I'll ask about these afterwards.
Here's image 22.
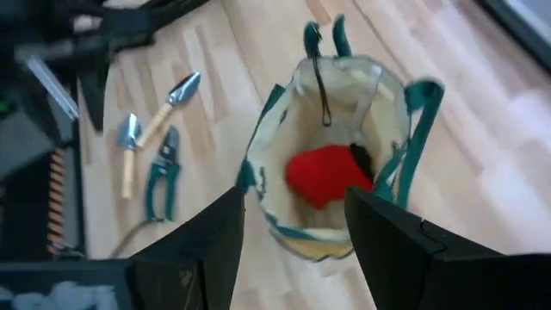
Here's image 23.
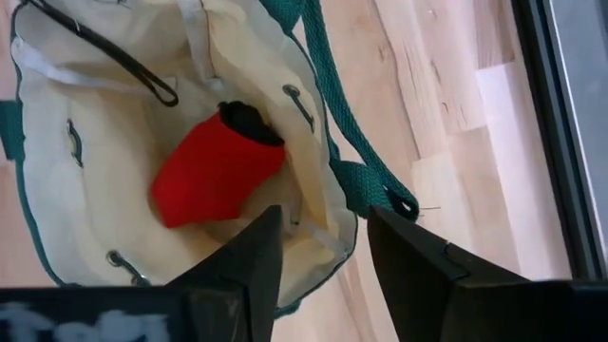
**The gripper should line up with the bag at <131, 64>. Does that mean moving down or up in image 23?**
up

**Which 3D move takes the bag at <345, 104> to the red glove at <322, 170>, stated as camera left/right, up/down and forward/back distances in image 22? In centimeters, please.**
left 3.2, then down 8.1, then back 1.8

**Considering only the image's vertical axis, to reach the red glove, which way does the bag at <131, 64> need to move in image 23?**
down

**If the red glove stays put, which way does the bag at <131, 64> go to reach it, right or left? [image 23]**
right

